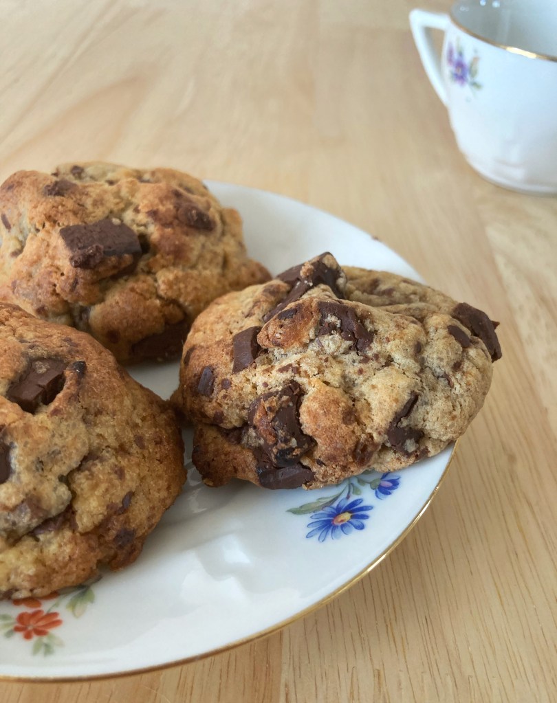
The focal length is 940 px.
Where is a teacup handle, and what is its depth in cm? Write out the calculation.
Location: (428, 47)
Opposite edges: (423, 9), (443, 104)
Apparent size = sqrt((443 - 423)^2 + (104 - 9)^2) = 97 px
Real size: about 3.8 cm
Depth = focal length * real size / apparent size = 940 * 3.8 / 97 = 36.8 cm
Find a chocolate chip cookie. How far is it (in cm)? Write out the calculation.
Location: (331, 377)
Opposite edges: (176, 403), (499, 346)
Apparent size = sqrt((499 - 176)^2 + (403 - 346)^2) = 328 px
Real size: about 7.8 cm
Depth = focal length * real size / apparent size = 940 * 7.8 / 328 = 22.4 cm
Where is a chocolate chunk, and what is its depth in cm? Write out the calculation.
Location: (306, 282)
Opposite edges: (263, 316), (339, 269)
Apparent size = sqrt((339 - 263)^2 + (316 - 269)^2) = 89 px
Real size: about 2.3 cm
Depth = focal length * real size / apparent size = 940 * 2.3 / 89 = 24.3 cm
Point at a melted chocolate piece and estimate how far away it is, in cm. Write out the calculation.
Location: (280, 425)
Opposite edges: (275, 391), (287, 465)
Apparent size = sqrt((287 - 275)^2 + (465 - 391)^2) = 75 px
Real size: about 1.7 cm
Depth = focal length * real size / apparent size = 940 * 1.7 / 75 = 21.3 cm
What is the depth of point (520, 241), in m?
0.349
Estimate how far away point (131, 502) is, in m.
0.212
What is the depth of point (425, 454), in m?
0.221
